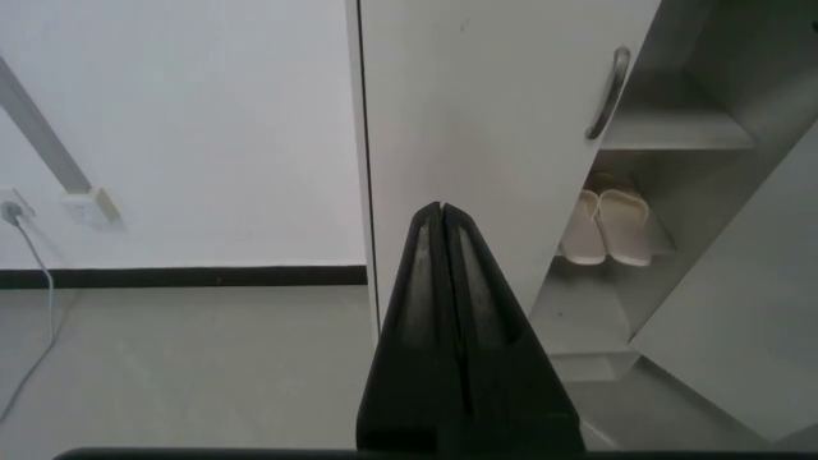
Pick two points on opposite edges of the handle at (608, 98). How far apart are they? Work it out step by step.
True size ≈ 8.4 cm
Edge pixels: (595, 138), (626, 48)
Apparent size = sqrt((626 - 595)^2 + (138 - 48)^2) = 95 px
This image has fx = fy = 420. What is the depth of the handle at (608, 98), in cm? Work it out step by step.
Distance = focal length * true size / apparent size = 420 * 8.4 / 95 = 37.1 cm
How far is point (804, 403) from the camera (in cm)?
56.8
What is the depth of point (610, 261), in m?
0.836
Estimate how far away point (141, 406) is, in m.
0.797
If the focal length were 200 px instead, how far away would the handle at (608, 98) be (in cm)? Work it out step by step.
Distance = focal length * true size / apparent size = 200 * 8.4 / 95 = 17.7 cm
